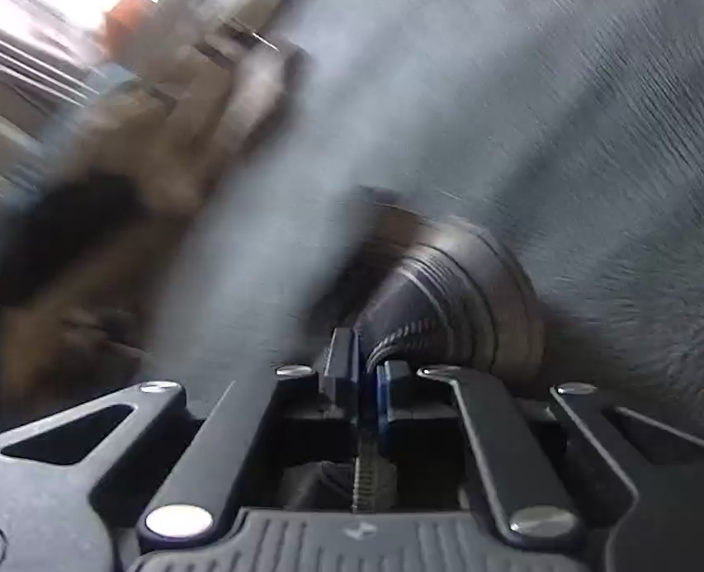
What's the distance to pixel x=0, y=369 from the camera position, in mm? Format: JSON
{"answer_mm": 669}
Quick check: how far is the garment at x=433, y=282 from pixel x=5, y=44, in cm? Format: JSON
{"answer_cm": 271.8}
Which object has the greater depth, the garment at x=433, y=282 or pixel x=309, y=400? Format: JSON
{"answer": "garment at x=433, y=282"}
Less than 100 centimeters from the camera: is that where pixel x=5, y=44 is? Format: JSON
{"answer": false}
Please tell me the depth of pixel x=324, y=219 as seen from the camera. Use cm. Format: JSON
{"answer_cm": 37.5}
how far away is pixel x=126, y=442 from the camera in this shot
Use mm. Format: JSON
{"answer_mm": 76}
